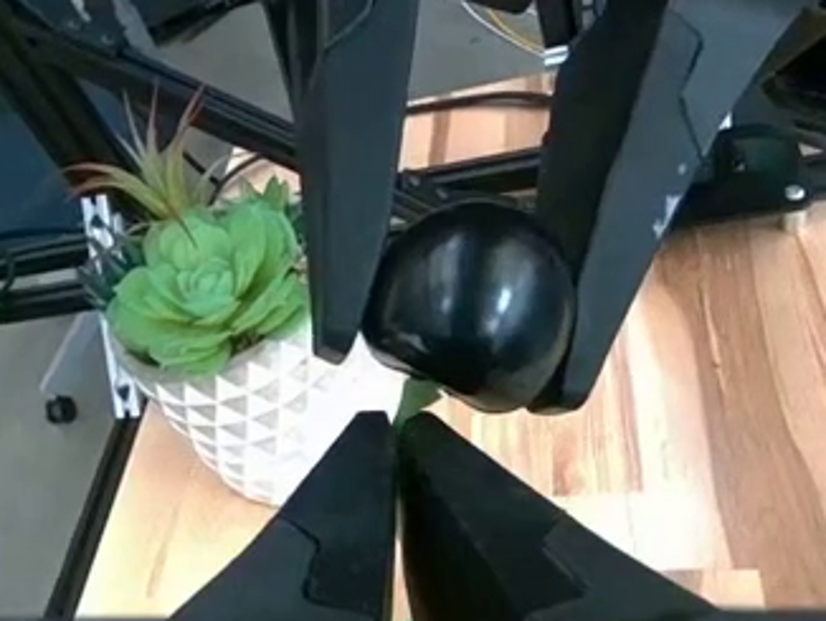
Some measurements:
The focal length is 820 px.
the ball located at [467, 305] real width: 2.8 centimeters.
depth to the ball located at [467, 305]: 10.3 centimeters.
